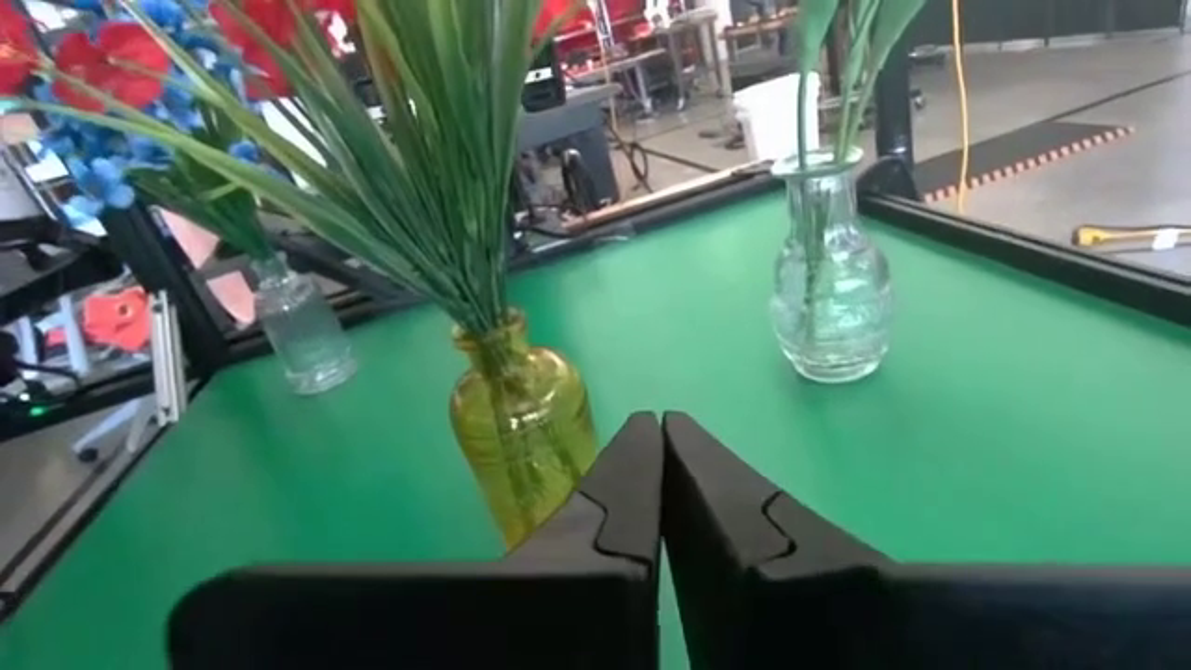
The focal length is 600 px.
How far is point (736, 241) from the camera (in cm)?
63.6
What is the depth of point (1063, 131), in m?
3.130
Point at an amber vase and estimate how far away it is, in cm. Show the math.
Location: (518, 399)
Edge pixels: (461, 448), (584, 391)
Size in pixels = sqrt((584 - 461)**2 + (448 - 391)**2) = 136 px
Physical size ~ 6.1 cm
Depth = focal length * physical size / size in pixels = 600 * 6.1 / 136 = 26.9 cm
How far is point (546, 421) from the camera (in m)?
0.270
